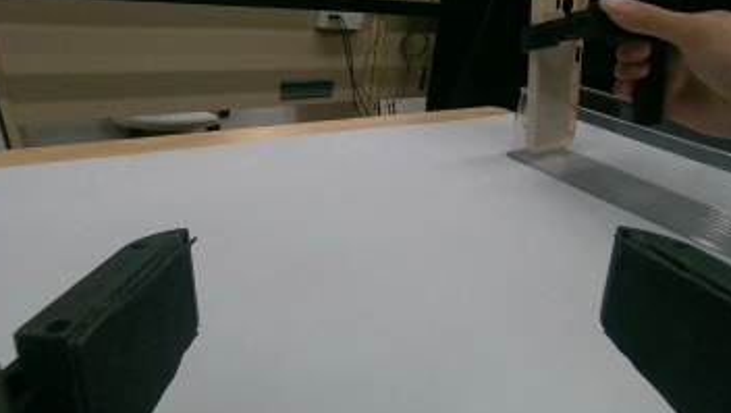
**Question:** For this image, determine the depth of the spot at 9,221.
**Answer:** 282 mm

**Question:** Need to know the nearer one: the spot at 268,231 or the spot at 665,148.
**Answer:** The spot at 268,231

**Question:** I want to know how far the spot at 482,140 is from the camera.
**Answer:** 553 mm

**Question:** I want the one farther from the camera, the spot at 46,36 or the spot at 387,46.
**Answer:** The spot at 387,46

**Question:** Give me the depth of the spot at 349,208.
**Answer:** 353 mm

**Question:** Distance from the spot at 46,36 to the spot at 482,140?
**Answer:** 1204 mm

**Question:** Length of the straight line joining the spot at 268,231 and the spot at 387,46?
**Answer:** 1564 mm

